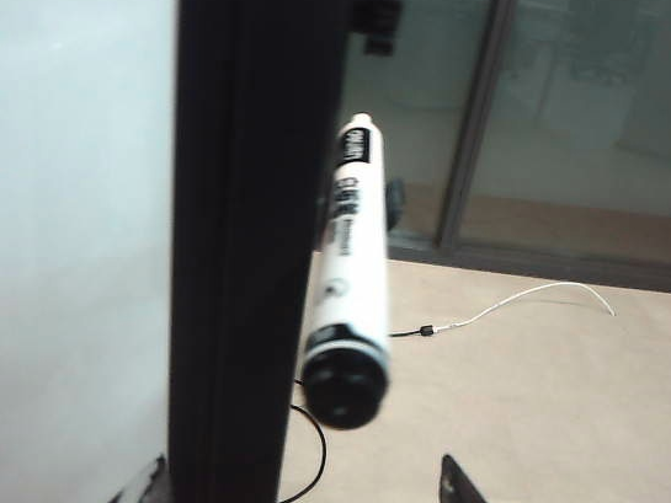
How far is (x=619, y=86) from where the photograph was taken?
1329mm

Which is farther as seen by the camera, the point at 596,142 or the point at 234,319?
the point at 596,142

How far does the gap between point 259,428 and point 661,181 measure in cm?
158.4

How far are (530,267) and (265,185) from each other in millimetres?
1580

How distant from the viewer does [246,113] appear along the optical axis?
11.7cm

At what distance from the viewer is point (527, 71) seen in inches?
51.85

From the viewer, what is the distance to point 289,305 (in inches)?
5.50

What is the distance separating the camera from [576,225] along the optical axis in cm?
152.3

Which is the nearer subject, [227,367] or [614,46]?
[227,367]

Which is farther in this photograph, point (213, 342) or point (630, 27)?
point (630, 27)

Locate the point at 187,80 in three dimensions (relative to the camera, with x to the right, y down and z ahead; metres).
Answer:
(-0.030, -0.035, 0.115)

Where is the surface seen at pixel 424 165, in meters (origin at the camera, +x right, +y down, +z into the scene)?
(0.231, -0.225, 1.449)

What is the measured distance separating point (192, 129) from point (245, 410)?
0.08 meters

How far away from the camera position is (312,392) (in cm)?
8.7

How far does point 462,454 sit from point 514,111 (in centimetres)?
82.1

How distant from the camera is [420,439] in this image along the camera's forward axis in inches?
48.77

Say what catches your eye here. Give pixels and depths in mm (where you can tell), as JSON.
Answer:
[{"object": "board", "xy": [58, 197]}, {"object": "pen", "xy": [353, 284], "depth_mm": 101}]

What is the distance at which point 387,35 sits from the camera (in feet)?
0.38
